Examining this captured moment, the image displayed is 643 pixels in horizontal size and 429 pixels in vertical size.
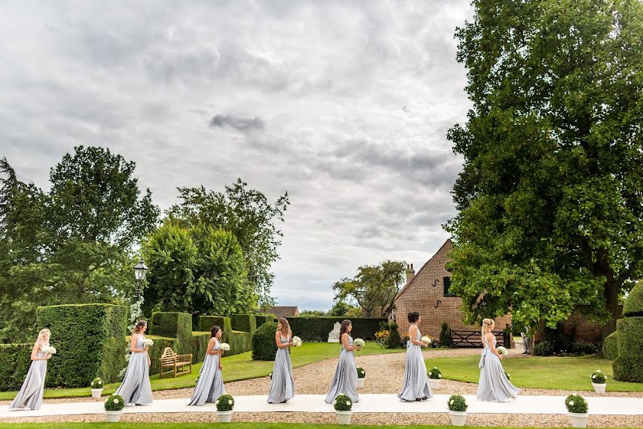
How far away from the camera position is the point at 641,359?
16710mm

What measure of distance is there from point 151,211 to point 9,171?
1127 centimetres

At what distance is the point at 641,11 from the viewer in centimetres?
2022

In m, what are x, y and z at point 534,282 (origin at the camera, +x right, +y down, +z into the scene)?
(8.08, 2.57, 19.87)

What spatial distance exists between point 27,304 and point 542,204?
30519 mm

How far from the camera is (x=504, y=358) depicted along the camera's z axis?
2575 centimetres

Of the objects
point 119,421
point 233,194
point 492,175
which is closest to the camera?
point 119,421

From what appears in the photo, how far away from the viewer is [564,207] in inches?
799

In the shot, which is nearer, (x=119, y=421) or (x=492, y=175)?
(x=119, y=421)

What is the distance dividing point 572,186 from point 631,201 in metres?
2.67

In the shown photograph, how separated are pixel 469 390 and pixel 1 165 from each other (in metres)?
39.3

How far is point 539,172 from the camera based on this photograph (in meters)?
21.4

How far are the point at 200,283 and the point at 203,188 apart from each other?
50.5ft

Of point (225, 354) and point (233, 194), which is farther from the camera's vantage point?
point (233, 194)

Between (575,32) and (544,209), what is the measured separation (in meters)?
7.38

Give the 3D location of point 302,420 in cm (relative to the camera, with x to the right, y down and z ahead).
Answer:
(-39, 430, 1090)

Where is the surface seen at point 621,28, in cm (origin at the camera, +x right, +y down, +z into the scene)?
(1209, -749, 2111)

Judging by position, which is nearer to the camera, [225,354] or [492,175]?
[492,175]

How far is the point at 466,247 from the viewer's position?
22.7 metres

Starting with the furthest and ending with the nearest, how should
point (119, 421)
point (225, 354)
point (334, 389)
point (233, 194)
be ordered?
point (233, 194) > point (225, 354) > point (334, 389) > point (119, 421)

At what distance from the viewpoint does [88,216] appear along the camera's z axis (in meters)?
37.9

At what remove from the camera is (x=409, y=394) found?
1326cm

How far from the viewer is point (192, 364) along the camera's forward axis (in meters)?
26.2
